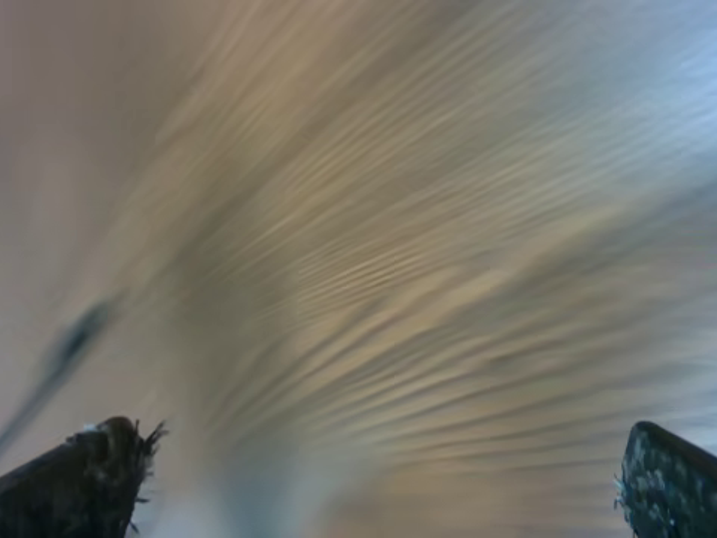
Prompt: Depth to pixel (286, 75), please. (in centimeters) Answer in a sentence.
Response: The depth at pixel (286, 75) is 23.9 centimeters.

Prompt: Depth to pixel (393, 38), please. (in centimeters) Answer in a sentence.
Response: The depth at pixel (393, 38) is 18.5 centimeters.

Prompt: Depth to pixel (548, 153), please. (in centimeters) Answer in a sentence.
Response: The depth at pixel (548, 153) is 15.1 centimeters.

Prompt: Depth to pixel (209, 183), please. (in centimeters) Answer in a sentence.
Response: The depth at pixel (209, 183) is 32.5 centimeters.

Prompt: Depth to pixel (523, 444), please. (in centimeters) Answer in a sentence.
Response: The depth at pixel (523, 444) is 18.8 centimeters.

Prompt: Depth to pixel (404, 62), please. (in centimeters) Answer in a sentence.
Response: The depth at pixel (404, 62) is 18.4 centimeters.

